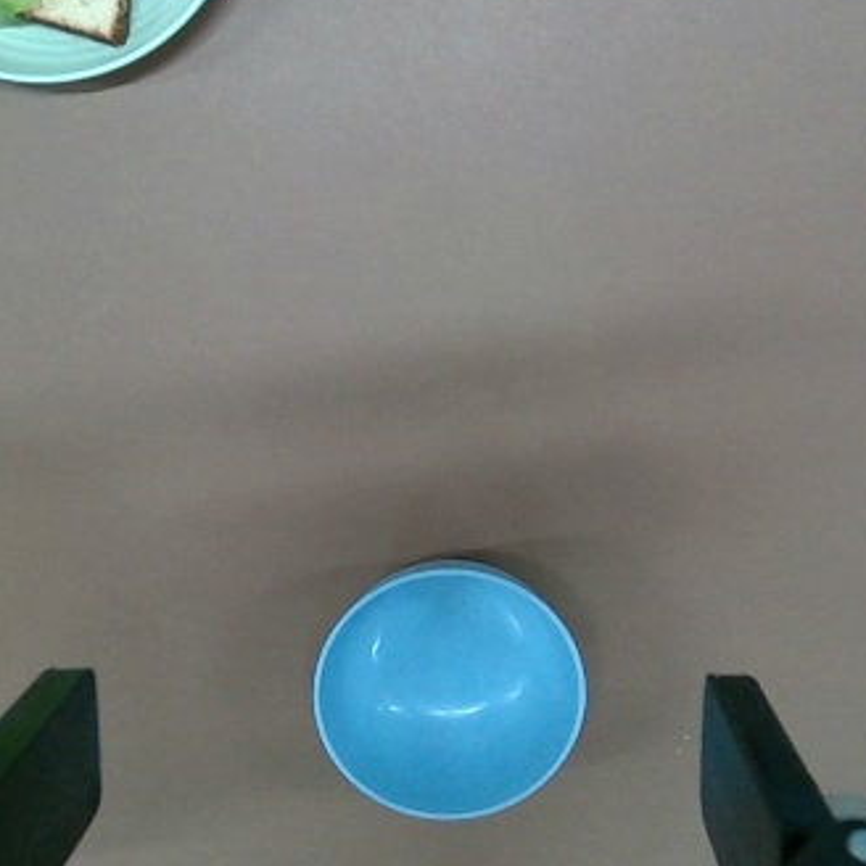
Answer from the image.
How wide is the blue bowl at (x=447, y=679), so I know how far to open the claw?
A) 131 millimetres
B) 85 millimetres
C) 56 millimetres
A)
